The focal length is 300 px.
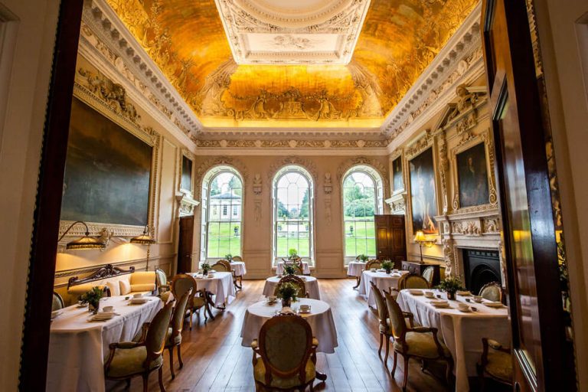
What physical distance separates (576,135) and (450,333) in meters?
3.23

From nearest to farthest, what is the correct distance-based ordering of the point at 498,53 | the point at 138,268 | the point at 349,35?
the point at 498,53, the point at 138,268, the point at 349,35

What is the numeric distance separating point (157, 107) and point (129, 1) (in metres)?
2.57

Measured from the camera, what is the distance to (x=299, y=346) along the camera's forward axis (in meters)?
2.66

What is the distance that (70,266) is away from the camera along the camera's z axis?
194 inches

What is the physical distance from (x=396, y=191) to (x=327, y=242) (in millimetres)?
3165

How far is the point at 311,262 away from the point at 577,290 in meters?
11.1

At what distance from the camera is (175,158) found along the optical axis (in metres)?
9.61

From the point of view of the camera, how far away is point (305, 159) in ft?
38.8

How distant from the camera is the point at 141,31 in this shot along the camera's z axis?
682cm

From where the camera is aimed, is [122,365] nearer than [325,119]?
Yes

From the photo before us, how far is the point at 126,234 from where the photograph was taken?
21.6 feet

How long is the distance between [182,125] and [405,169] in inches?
302

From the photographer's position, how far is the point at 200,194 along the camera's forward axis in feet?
37.8

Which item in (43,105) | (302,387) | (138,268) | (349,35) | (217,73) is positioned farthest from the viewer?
(217,73)

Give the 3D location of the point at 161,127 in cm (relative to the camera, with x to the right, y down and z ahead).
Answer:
(-386, -200, 870)

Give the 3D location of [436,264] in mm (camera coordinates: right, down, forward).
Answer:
(3718, 1784, 7754)

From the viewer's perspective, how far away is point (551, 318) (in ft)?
2.70

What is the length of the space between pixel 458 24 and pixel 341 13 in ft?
9.38

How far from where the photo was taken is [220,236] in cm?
1199

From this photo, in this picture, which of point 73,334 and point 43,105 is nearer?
point 43,105

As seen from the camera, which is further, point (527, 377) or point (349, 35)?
point (349, 35)

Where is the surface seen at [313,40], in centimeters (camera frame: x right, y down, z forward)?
(59, -469, 896)
